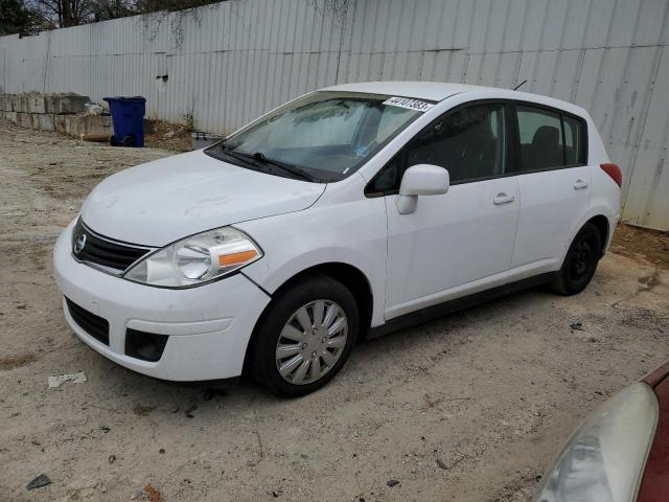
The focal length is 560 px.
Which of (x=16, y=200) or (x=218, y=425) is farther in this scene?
(x=16, y=200)

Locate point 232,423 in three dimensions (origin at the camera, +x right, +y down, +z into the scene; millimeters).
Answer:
(-507, 855, 2787)

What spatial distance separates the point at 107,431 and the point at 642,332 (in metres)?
3.76

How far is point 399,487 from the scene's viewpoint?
2432 millimetres

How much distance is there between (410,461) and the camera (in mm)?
2596

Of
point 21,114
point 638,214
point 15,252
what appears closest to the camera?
point 15,252

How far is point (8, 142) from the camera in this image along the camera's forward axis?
1195cm

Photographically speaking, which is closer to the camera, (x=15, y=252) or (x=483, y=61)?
(x=15, y=252)

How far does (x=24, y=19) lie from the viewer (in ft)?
113

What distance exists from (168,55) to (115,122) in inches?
134

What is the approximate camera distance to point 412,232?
125 inches

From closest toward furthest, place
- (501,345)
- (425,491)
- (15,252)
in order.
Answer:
1. (425,491)
2. (501,345)
3. (15,252)

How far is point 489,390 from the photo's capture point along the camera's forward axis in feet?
10.6

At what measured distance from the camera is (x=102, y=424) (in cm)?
272

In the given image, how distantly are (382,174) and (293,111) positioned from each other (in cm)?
122

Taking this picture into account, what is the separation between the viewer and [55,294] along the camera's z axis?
4121mm

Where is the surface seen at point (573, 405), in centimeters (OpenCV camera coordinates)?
(135, 87, 317)

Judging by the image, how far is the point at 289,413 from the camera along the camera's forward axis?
2883 mm

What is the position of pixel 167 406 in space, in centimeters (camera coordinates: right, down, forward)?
(-86, 80, 289)

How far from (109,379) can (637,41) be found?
6534 mm

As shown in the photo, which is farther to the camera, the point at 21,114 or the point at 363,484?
the point at 21,114

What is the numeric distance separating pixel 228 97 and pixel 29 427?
1088cm

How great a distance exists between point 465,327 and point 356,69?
21.9ft
